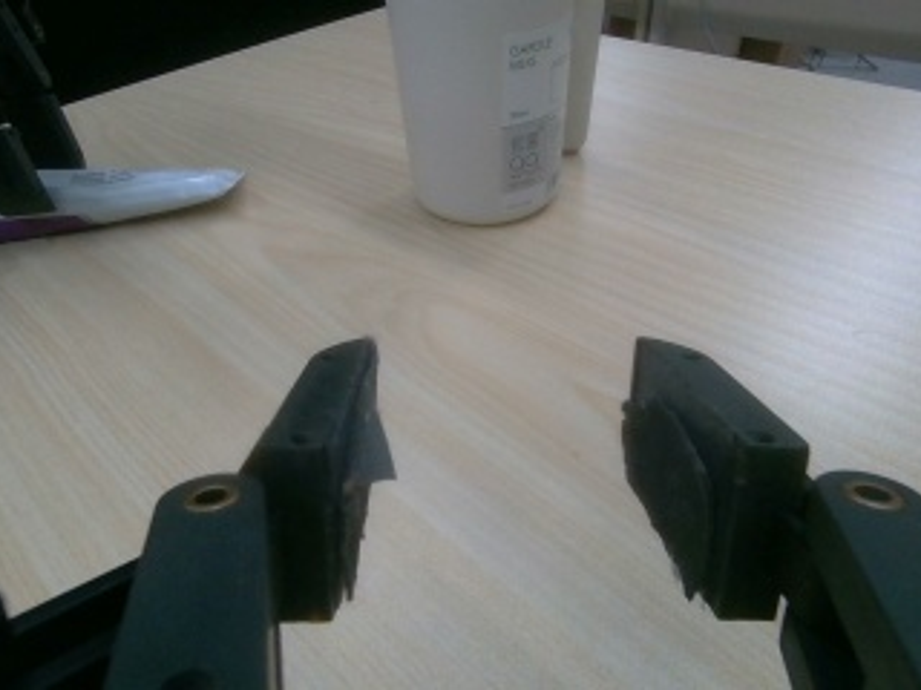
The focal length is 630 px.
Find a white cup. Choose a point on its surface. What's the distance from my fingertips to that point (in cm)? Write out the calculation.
Where the fingertips would meet: pixel (497, 381), depth ≈ 11.2 cm
White cup: pixel (482, 50), depth ≈ 22.5 cm
Ahead = object depth - fingertip depth = 22.5 - 11.2 = 11.3 cm
Right of the fingertips ≈ 0.3 cm
Down from the fingertips ≈ -11.3 cm
Total distance = sqrt(ahead^2 + right^2 + down^2) = sqrt(11.3^2 + 0.3^2 + (-11.3)^2) = 16.0 cm
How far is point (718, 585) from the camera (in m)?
0.075
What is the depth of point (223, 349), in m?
0.228
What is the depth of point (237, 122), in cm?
39.2
